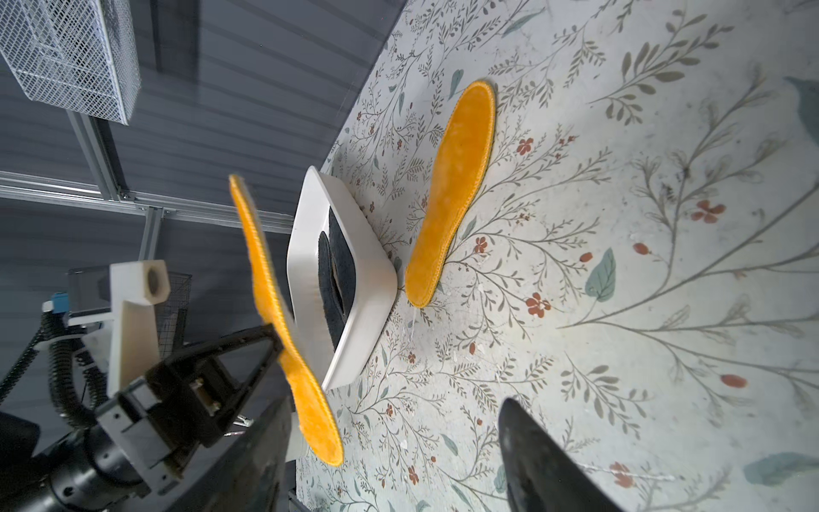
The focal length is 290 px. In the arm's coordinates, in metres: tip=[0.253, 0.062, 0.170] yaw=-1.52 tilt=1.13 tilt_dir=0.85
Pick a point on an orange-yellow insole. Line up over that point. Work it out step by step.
Orange-yellow insole: at (465, 148)
Where the gripper would land: (613, 370)
Error right in the image ≈ -0.102 m
Error up in the image ≈ 0.191 m
Image right, in the arm's axes = (cos(yaw), sin(yaw)) = (cos(-1.52), sin(-1.52)) = (0.051, -0.999)
Image up, in the arm's axes = (-sin(yaw), cos(yaw)) = (0.999, 0.051)
Move = error right · image right + error up · image up = -0.102 · (0.051, -0.999) + 0.191 · (0.999, 0.051) = (0.186, 0.112) m
Target = tip + move = (0.253, 0.062) + (0.186, 0.112) = (0.439, 0.174) m
Distance to move = √(0.186² + 0.112²) = 0.217 m
Lined up to begin with (within 0.02 m)? 0.217 ≥ 0.02, so no
